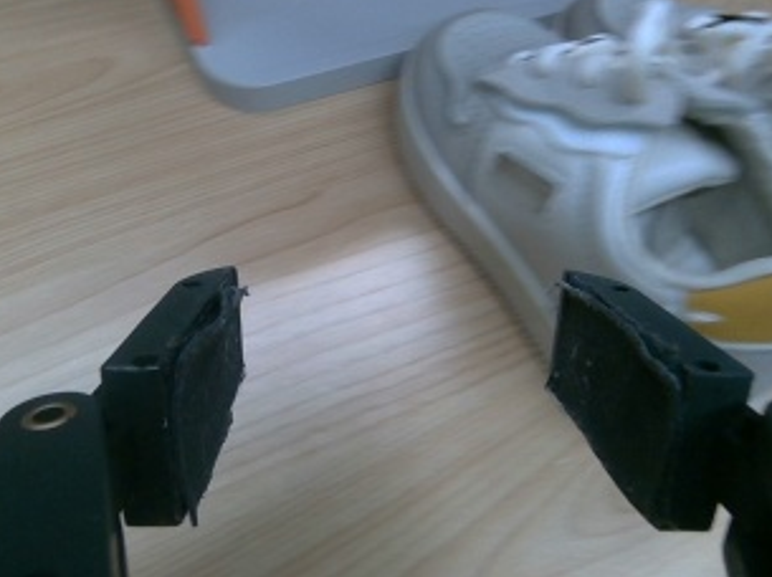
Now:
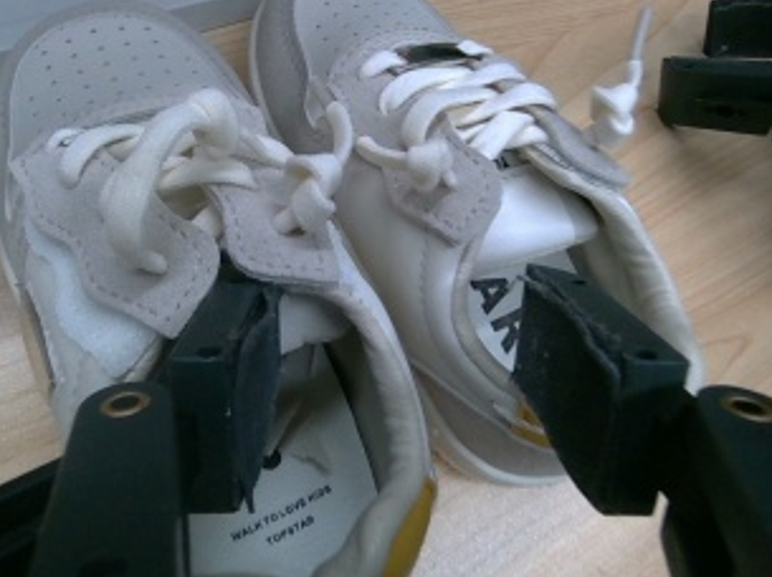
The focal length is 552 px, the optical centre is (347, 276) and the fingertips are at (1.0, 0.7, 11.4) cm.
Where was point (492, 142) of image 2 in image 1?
out of view
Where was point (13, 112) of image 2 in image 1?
[451, 64]
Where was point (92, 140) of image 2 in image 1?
[551, 51]
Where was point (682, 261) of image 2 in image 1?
out of view
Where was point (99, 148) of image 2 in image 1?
[559, 53]
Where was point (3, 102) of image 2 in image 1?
[434, 64]
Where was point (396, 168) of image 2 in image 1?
[761, 56]
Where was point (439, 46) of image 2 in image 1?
[727, 15]
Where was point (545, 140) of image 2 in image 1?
out of view
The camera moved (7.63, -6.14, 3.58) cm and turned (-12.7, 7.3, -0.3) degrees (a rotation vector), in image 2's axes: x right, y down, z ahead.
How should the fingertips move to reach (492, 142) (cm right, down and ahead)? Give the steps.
In image 1: out of view, so can't triangulate
Depth: about 10.5 cm
Right of the camera = (x - centre x) * depth / focal length = (492 - 347) * 10.5 / 552 = 2.8 cm
Down from the camera = (y - centre y) * depth / focal length = (142 - 276) * 10.5 / 552 = -2.5 cm
From the fingertips = (right, down, depth) - fingertips = (2.8, -2.5, 10.5) - (1.0, 0.7, 11.4) = (1.8, -3.2, -0.9) cm
Between the fingers? no
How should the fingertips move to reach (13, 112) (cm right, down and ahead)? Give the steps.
In image 1: (451, 64)
Lens distortion: small
With the camera's turn undone = (451, 64) rotated by (12.7, -7.3, 0.3) degrees = (389, -87)
Shift in x = 389 - 13 = 376 px
Pixels from centre = 389 - 347 = 42 px
Depth = (focal length * move right - pixels from centre * move ahead) / shift = (552 * 7.63 - 42 * 3.58) / 376 = (4211.76 - 150.36) / 376 = 4061.4 / 376 = 10.8 cm
Right of the camera = (x - centre x) * depth / focal length = (13 - 347) * 10.8 / 552 = -6.5 cm
Down from the camera = (y - centre y) * depth / focal length = (112 - 276) * 10.8 / 552 = -3.2 cm
From the fingertips = (right, down, depth) - fingertips = (-6.5, -3.2, 10.8) - (1.0, 0.7, 11.4) = (-7.5, -3.9, -0.6) cm
Between the fingers? no
